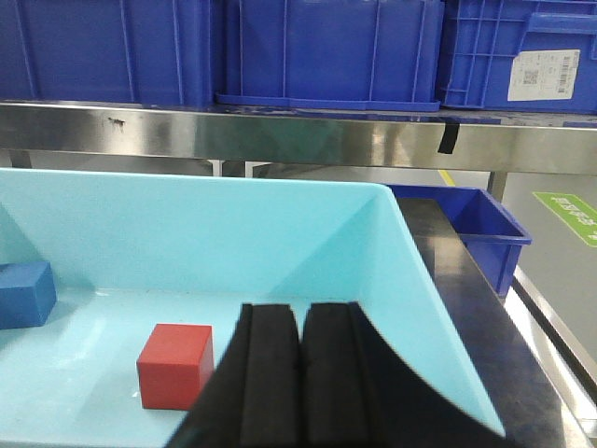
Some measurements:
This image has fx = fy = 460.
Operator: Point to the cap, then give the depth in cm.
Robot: No cap in view, so I can't say.
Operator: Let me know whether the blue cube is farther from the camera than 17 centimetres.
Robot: yep
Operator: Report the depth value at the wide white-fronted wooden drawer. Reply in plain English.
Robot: I can't see the wide white-fronted wooden drawer here.
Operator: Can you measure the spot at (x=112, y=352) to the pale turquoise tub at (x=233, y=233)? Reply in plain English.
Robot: They're about 11.8 centimetres apart.
